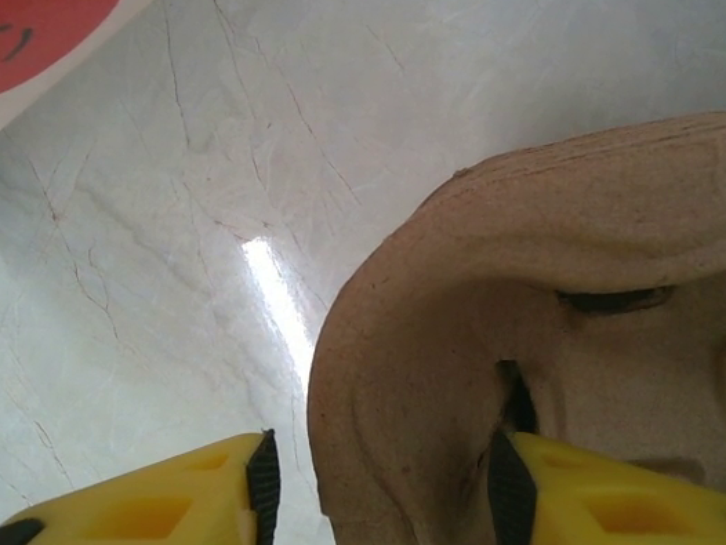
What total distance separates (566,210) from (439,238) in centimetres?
1.6

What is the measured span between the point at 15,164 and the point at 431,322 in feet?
0.640

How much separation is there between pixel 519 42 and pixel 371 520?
128 millimetres

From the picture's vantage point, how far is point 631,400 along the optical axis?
10.8 centimetres

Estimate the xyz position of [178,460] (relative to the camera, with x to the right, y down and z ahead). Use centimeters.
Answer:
(-2.7, 2.8, 8.1)

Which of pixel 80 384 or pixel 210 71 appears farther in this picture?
pixel 80 384

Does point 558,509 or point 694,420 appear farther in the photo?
point 694,420

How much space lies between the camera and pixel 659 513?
6.7 centimetres

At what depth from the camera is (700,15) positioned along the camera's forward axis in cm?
13.5

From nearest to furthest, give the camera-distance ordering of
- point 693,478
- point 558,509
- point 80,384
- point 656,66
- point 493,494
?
point 558,509, point 493,494, point 693,478, point 656,66, point 80,384

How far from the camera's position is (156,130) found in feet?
0.614

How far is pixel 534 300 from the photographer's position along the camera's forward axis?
105mm

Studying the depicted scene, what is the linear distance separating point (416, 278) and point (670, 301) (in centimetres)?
5.9

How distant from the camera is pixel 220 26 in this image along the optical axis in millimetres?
171

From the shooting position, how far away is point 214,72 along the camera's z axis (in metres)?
0.176

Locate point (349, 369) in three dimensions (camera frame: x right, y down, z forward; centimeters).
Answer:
(-0.2, 1.4, 7.9)

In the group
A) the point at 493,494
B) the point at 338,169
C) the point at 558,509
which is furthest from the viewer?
the point at 338,169

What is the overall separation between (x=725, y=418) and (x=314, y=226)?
12.3 centimetres

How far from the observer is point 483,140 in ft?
0.518

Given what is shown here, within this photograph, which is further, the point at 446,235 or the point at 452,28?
the point at 452,28

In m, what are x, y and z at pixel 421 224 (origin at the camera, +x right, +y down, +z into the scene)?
(0.008, -0.007, 0.072)

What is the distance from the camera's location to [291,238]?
18.4 cm
